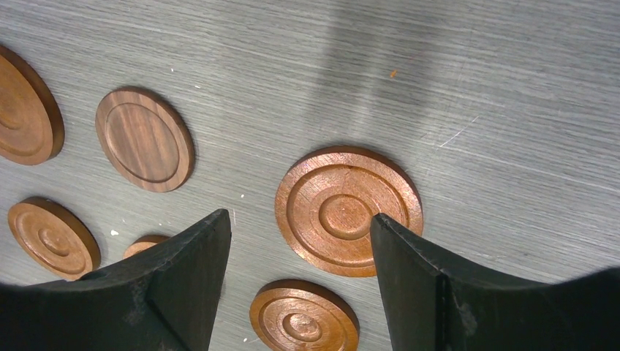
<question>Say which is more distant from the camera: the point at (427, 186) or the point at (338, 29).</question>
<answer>the point at (427, 186)</answer>
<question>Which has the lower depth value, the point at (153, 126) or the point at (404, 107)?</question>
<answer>the point at (404, 107)</answer>
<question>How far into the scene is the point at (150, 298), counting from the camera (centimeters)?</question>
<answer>7.3 cm</answer>
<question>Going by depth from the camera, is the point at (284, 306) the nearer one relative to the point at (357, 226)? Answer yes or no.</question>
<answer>no</answer>
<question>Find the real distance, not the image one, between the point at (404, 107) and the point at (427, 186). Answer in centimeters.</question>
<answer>5.7 cm</answer>
